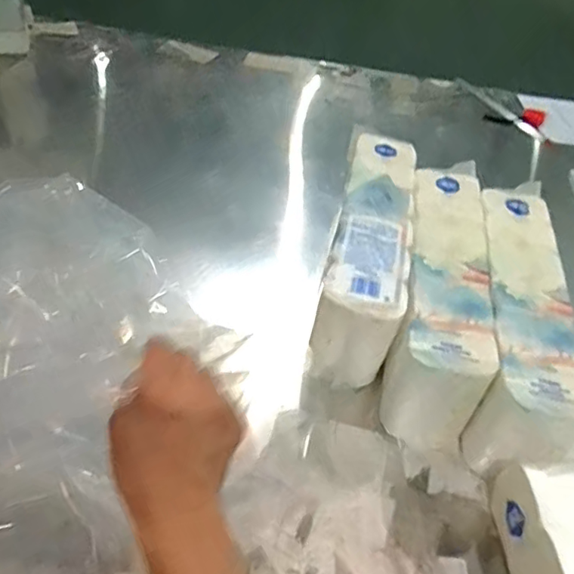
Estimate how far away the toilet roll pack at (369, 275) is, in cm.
78.1
